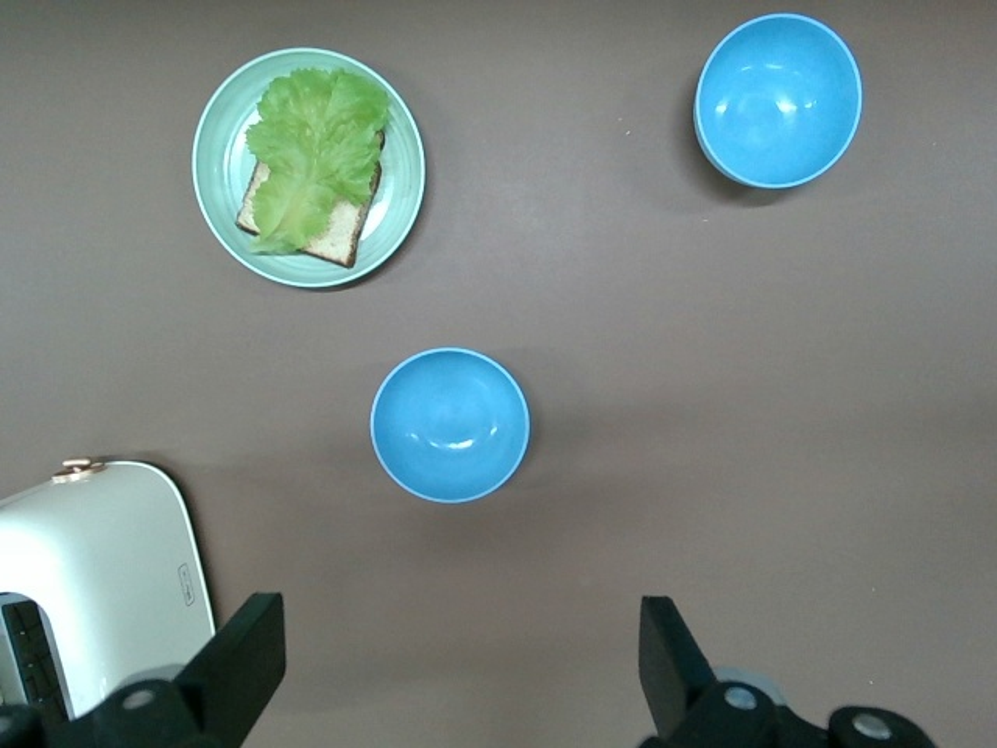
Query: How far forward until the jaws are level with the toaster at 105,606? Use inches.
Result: 10.4 inches
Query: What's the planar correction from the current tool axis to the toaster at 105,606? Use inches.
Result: left: 11.1 inches, down: 5.0 inches
